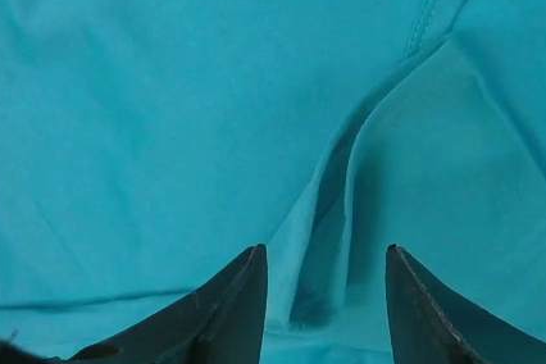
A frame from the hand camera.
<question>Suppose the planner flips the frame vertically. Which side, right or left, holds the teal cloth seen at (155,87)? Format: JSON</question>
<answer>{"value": "left"}</answer>
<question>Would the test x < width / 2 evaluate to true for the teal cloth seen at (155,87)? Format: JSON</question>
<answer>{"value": "yes"}</answer>
